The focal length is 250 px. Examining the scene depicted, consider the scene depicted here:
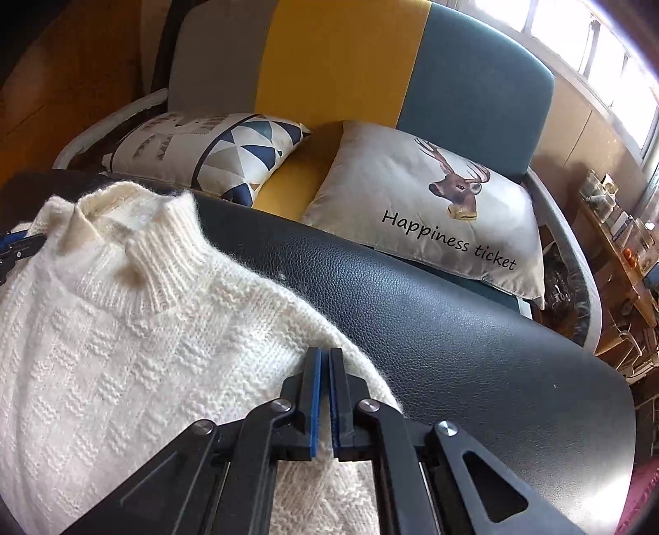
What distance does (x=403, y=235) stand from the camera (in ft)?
1.349

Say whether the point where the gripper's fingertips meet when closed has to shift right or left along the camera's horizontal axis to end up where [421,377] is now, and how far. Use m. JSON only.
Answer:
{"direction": "right", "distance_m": 0.056}

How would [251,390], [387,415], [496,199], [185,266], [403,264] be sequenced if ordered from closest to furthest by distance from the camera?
[387,415] < [251,390] < [185,266] < [403,264] < [496,199]

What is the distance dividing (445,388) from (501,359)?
0.195ft

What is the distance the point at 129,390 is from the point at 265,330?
8.2 centimetres

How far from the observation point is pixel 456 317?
16.4 cm

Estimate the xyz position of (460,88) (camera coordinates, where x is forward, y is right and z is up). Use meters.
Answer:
(0.386, 0.314, 0.459)

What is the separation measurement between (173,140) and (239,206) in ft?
1.363

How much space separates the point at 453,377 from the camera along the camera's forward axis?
0.138 m

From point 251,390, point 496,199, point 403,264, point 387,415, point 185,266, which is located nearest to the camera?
point 387,415

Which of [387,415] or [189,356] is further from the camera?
[189,356]

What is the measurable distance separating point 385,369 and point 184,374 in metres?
0.107

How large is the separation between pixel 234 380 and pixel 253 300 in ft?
0.139

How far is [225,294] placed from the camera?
0.129m

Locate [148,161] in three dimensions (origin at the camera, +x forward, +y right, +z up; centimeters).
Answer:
(39.7, -37.8, 26.9)

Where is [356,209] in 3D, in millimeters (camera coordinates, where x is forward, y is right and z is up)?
(409, 54, 130)

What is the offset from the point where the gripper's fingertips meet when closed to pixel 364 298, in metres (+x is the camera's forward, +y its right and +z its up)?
(0.032, 0.024, 0.029)

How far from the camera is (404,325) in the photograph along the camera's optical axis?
0.155m

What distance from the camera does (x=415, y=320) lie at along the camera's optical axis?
0.158 metres

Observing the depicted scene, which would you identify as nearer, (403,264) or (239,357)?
(239,357)

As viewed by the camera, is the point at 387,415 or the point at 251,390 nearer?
the point at 387,415

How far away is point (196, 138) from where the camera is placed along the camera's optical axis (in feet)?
1.339

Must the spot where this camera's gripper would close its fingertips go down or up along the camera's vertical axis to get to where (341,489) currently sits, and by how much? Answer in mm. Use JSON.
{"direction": "down", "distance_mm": 52}

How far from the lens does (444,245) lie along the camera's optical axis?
40.4 centimetres

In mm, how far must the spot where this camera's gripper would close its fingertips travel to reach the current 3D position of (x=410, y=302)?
72

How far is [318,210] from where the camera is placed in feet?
1.387

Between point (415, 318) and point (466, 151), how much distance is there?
1.834 ft
